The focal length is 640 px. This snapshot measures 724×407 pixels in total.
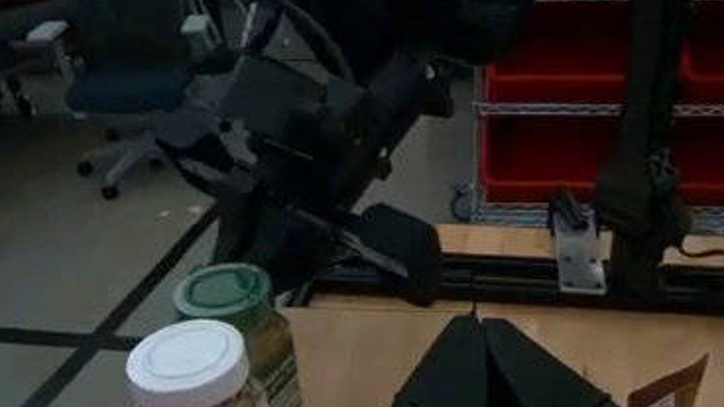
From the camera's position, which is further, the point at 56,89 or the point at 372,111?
the point at 56,89

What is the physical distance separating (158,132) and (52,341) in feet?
6.23

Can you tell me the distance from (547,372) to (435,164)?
311.4 centimetres

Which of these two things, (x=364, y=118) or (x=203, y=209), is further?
(x=203, y=209)

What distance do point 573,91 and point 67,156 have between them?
267.4cm

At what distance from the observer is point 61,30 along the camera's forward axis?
2972 mm

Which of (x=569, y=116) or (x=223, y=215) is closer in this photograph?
(x=223, y=215)

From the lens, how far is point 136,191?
303.4 cm

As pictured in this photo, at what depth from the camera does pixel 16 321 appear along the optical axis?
2.15 metres

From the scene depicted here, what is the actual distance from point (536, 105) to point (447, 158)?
1.30m

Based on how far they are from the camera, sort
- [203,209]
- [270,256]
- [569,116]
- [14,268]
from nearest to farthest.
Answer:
[270,256]
[569,116]
[14,268]
[203,209]

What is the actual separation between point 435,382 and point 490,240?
0.76 metres

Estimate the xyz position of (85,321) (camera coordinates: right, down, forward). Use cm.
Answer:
(-87.8, 38.1, 211.3)

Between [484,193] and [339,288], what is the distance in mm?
1420

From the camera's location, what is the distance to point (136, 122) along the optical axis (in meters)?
3.31

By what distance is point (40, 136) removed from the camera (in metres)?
3.77

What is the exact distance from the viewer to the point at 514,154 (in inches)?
81.74

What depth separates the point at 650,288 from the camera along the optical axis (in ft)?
2.17

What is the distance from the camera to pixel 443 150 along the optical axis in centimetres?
332.6

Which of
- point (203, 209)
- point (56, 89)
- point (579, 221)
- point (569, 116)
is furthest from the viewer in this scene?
point (56, 89)

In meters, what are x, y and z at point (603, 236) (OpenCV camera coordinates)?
(0.315, 0.044, 0.804)

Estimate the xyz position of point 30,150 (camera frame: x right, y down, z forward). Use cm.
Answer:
(-174.7, -27.5, 358.1)

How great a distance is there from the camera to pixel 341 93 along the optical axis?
30.2 centimetres
